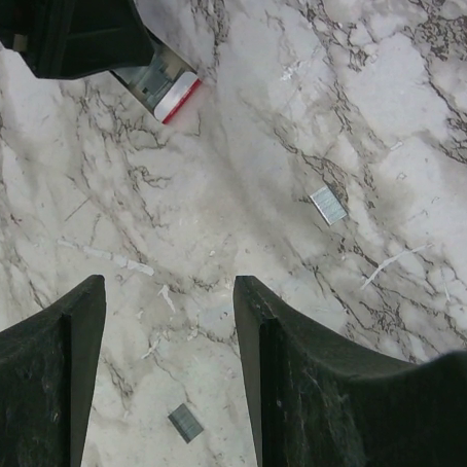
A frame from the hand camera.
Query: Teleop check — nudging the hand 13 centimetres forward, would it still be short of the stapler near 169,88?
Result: yes
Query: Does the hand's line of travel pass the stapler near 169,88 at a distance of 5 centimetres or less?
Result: yes
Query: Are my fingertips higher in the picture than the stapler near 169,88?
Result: no
